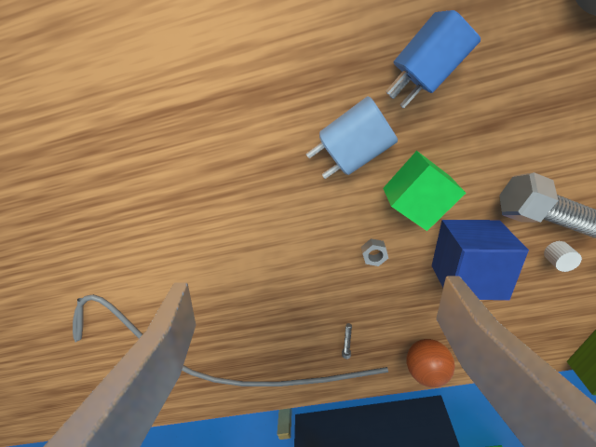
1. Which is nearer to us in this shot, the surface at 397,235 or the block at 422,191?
the block at 422,191
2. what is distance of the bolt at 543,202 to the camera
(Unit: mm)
238 millimeters
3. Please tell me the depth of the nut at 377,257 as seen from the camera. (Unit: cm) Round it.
30 centimeters
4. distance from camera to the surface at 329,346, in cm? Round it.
36 centimeters
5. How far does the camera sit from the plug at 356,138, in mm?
225 millimeters
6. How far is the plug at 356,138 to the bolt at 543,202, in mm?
136 millimeters
